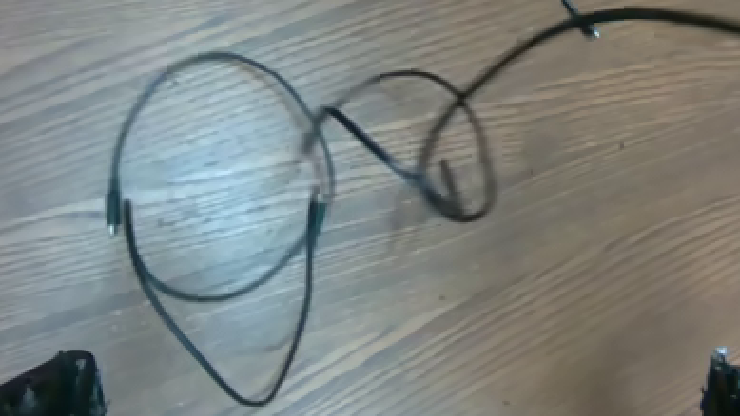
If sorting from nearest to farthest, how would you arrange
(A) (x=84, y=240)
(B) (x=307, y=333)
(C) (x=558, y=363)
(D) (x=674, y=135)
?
1. (A) (x=84, y=240)
2. (B) (x=307, y=333)
3. (C) (x=558, y=363)
4. (D) (x=674, y=135)

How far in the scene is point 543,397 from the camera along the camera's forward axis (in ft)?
1.81

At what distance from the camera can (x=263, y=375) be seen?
486 mm

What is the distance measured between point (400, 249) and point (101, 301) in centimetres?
22.9

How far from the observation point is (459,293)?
53.7 centimetres

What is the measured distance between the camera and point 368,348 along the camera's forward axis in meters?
0.51

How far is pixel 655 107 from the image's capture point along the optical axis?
2.026ft

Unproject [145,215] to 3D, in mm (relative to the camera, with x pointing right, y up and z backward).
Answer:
(-166, -5, -474)

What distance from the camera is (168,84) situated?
48.7 cm

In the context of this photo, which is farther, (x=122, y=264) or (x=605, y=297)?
(x=605, y=297)

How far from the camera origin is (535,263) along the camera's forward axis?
56.1 cm

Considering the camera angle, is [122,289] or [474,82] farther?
[474,82]

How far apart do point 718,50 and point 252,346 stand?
577 millimetres

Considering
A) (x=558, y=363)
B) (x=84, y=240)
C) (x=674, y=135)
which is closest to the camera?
(x=84, y=240)

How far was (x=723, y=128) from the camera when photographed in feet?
2.10

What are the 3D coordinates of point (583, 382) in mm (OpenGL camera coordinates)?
(196, -160, -563)

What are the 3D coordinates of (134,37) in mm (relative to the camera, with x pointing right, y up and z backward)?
(-181, 133, -483)

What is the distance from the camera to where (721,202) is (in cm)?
63.0

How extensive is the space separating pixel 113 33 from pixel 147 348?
239 millimetres

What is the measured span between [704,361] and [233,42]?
0.54 meters

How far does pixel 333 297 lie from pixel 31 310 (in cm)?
21.3

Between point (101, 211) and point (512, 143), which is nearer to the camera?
point (101, 211)
